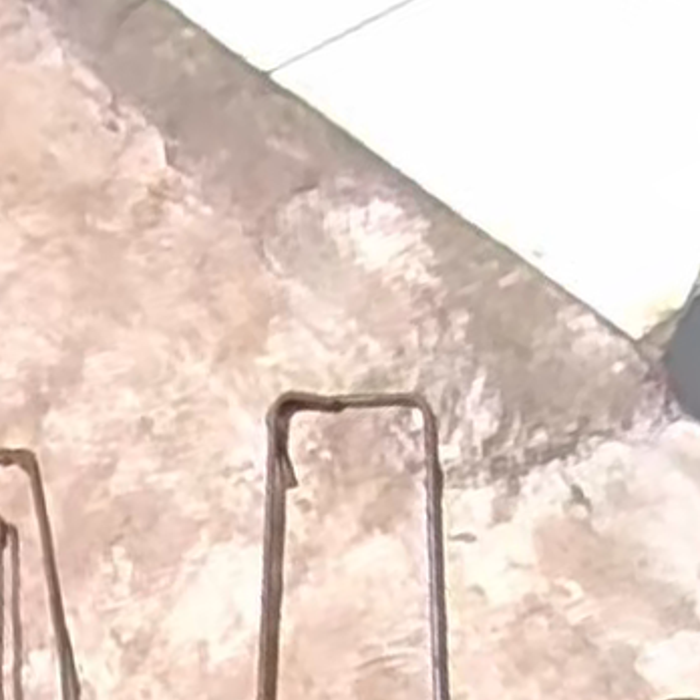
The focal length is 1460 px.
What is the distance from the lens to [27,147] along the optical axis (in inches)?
36.52

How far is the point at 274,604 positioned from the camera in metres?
0.754

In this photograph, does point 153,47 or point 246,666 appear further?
point 153,47

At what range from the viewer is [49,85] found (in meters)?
0.954

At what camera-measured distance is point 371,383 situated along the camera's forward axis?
814 millimetres

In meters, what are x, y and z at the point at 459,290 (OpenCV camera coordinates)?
(0.061, -0.033, 0.825)

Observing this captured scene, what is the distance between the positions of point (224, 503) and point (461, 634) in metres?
0.147

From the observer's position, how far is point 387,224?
0.850m

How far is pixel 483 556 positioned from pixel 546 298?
5.95 inches

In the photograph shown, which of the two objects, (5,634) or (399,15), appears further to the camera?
(399,15)

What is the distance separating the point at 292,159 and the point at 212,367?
0.142 metres

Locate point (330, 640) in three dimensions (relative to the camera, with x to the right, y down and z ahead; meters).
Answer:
(-0.010, 0.149, 0.742)

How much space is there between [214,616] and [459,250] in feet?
0.819

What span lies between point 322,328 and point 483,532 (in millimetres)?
151

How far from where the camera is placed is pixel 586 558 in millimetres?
750

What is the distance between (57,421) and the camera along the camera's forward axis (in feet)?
2.713

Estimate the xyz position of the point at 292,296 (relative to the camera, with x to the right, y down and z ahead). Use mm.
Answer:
(-33, -30, 841)

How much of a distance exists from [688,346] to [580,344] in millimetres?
61

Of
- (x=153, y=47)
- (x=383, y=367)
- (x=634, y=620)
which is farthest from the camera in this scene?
(x=153, y=47)

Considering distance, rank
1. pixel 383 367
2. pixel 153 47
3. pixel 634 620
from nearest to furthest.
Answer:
1. pixel 634 620
2. pixel 383 367
3. pixel 153 47

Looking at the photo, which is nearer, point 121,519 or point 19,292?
point 121,519

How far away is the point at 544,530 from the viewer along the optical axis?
0.761 metres

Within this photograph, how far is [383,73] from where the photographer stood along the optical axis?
98.7 cm
